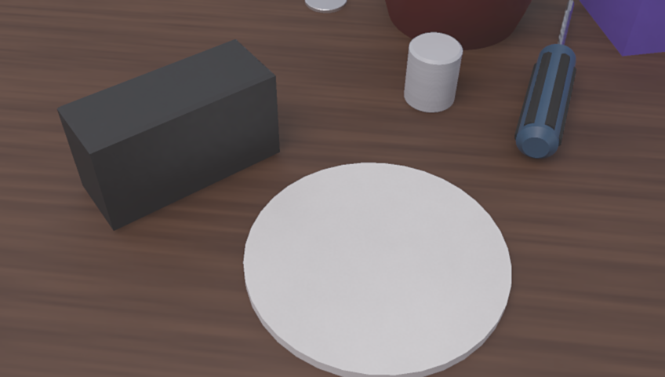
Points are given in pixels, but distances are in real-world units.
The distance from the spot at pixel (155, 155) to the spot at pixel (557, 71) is 169 mm.
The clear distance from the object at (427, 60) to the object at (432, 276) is 38 mm.
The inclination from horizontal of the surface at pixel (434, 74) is 90 degrees.
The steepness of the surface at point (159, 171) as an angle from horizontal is 90 degrees.
